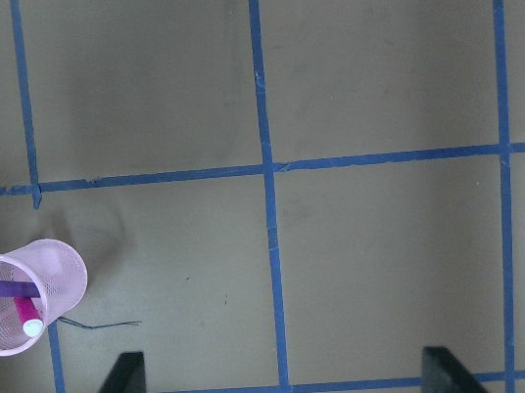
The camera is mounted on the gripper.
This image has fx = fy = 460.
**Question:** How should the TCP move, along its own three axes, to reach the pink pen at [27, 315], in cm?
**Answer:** left 20.2, then down 7.2, then forward 22.7

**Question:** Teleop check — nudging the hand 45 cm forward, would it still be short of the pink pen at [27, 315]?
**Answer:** No.

